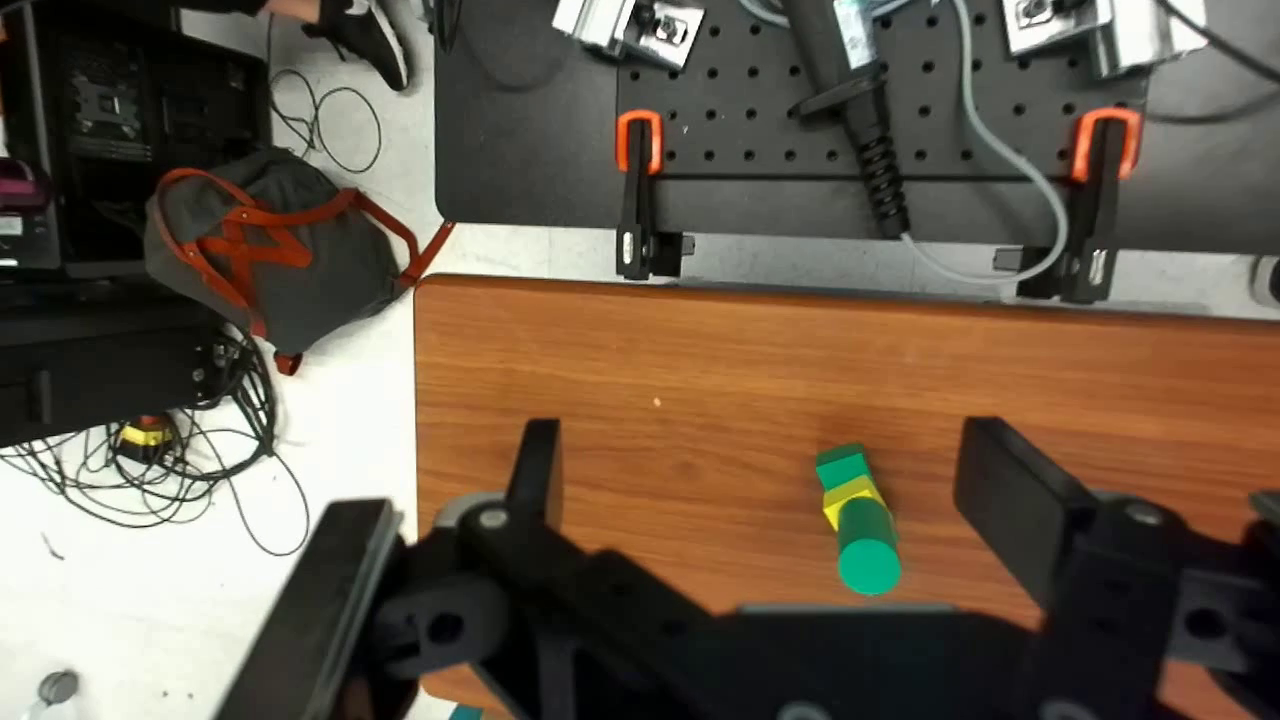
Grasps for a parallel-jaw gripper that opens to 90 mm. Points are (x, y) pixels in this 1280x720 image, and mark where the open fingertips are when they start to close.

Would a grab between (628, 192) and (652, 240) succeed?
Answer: No

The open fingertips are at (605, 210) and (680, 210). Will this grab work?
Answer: Yes

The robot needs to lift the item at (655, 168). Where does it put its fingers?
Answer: [[617, 196], [665, 197]]

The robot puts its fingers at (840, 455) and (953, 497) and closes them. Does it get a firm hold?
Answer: No

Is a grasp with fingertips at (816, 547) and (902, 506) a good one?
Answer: Yes

